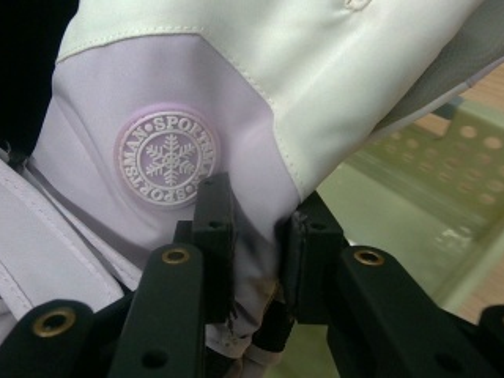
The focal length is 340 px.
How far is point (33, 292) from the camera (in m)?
0.088
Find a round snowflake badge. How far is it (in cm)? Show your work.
Location: (167, 159)
Endpoints: (137, 195), (193, 115)
Span in pixels = sqrt((193 - 137)^2 + (195 - 115)^2) = 98 px
Actual span ≈ 2.6 cm
Depth = focal length * actual span / span in pixels = 340 * 2.6 / 98 = 9.0 cm
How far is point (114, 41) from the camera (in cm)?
8.6
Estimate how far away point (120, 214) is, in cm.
9.6
